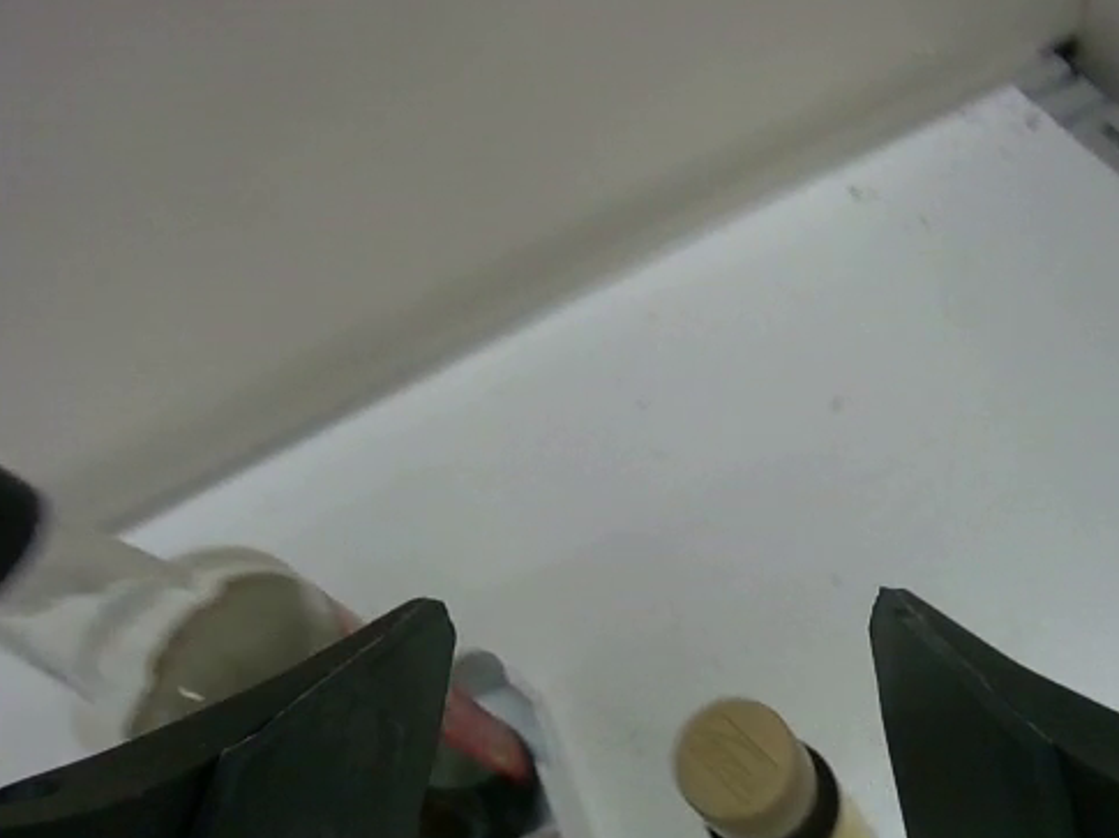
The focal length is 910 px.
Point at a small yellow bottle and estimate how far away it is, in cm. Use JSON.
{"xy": [785, 825], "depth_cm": 20.6}
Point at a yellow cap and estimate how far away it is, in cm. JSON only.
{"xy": [744, 772], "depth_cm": 19.9}
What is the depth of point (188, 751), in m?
0.085
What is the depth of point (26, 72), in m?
0.341
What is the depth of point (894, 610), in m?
0.136
